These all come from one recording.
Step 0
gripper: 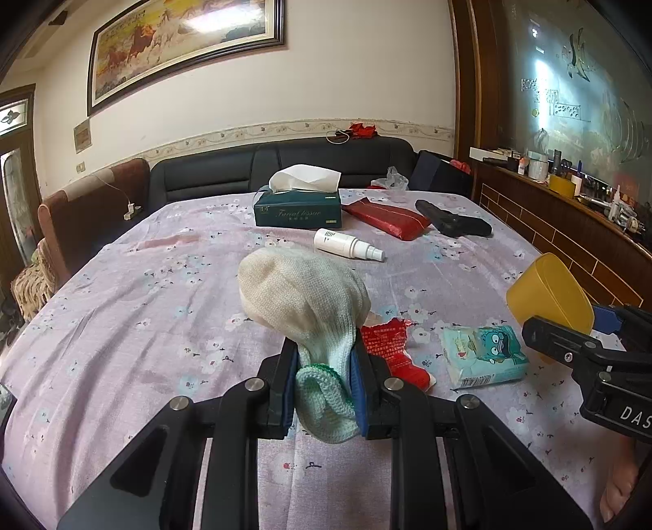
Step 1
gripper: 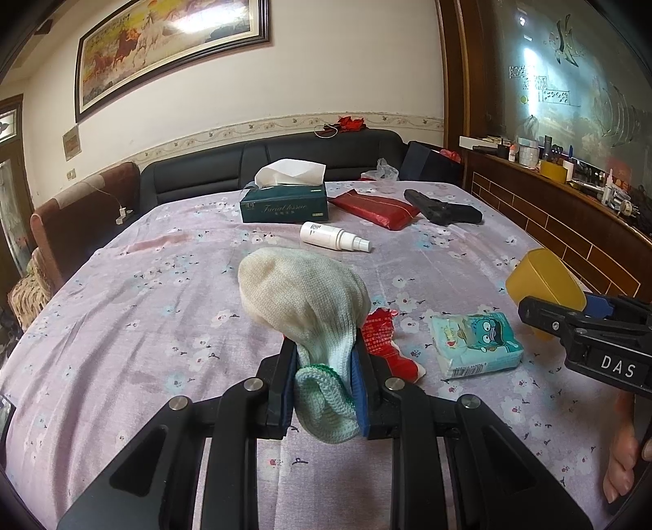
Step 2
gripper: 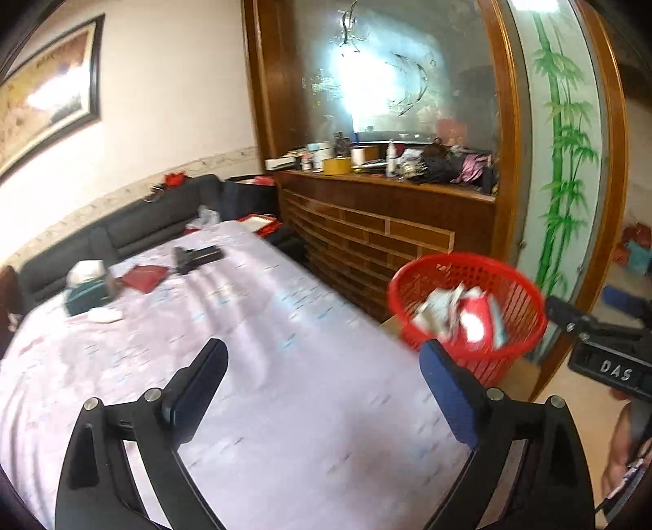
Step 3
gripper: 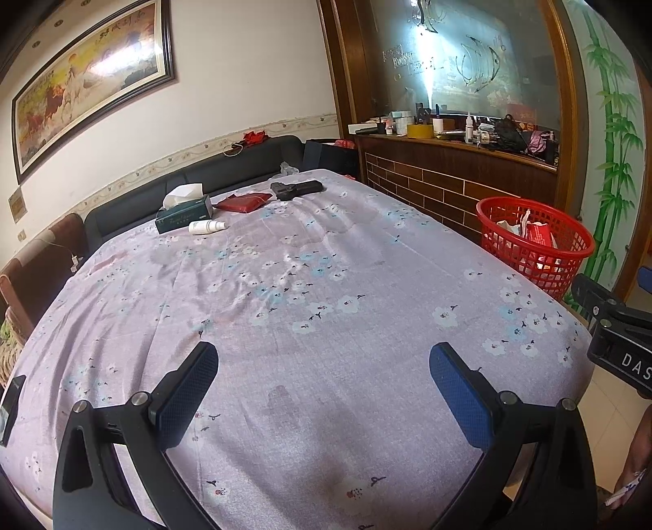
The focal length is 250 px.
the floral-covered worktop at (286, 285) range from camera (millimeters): 291
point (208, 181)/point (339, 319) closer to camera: point (339, 319)
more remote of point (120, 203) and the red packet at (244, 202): point (120, 203)
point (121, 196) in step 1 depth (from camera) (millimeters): 1282
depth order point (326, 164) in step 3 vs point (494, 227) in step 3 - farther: point (326, 164) in step 3
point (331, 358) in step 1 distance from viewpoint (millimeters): 101
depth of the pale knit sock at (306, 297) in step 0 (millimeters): 99
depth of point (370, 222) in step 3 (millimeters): 400
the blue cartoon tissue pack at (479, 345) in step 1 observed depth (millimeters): 160
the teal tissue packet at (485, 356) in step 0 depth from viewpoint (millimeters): 160
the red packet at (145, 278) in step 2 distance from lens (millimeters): 445
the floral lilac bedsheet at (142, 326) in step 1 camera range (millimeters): 215
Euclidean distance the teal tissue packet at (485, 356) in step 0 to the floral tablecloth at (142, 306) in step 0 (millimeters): 363
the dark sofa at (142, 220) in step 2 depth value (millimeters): 1229
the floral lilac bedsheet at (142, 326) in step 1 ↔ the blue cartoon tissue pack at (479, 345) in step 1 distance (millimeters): 322
